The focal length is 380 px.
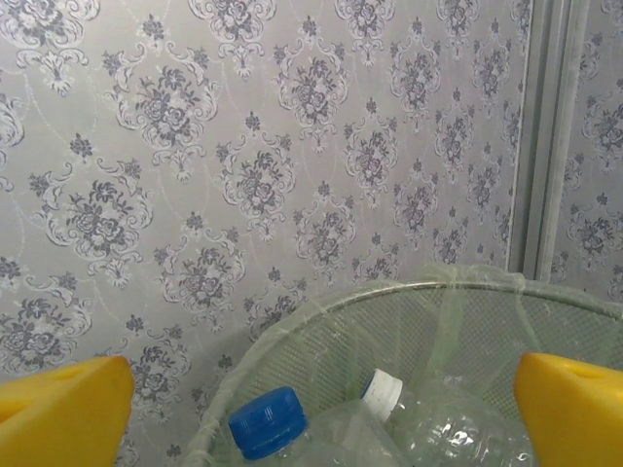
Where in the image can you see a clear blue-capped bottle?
[268, 423]

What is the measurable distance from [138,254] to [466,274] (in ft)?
0.77

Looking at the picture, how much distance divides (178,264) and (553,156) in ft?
1.48

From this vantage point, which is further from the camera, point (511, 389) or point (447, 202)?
point (447, 202)

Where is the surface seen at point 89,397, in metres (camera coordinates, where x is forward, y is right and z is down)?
(0.078, -0.047, 0.034)

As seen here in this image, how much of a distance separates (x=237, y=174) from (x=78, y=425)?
23.4cm

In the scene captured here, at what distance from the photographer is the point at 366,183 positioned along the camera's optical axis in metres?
0.36

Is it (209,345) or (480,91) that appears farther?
(480,91)

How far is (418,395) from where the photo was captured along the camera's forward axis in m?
0.27

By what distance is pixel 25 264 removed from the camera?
23.4cm

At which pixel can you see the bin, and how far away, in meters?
(321, 326), 0.258 meters

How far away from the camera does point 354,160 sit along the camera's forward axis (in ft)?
1.15

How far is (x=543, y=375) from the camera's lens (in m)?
0.08

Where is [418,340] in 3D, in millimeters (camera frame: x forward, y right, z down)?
(283, 76, 79)

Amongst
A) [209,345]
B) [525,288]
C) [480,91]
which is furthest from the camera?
[480,91]

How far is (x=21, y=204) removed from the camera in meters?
0.23

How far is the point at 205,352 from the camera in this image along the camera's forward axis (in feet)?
1.05

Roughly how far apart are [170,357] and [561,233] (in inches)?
19.33

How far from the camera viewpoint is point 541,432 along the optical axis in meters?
0.08
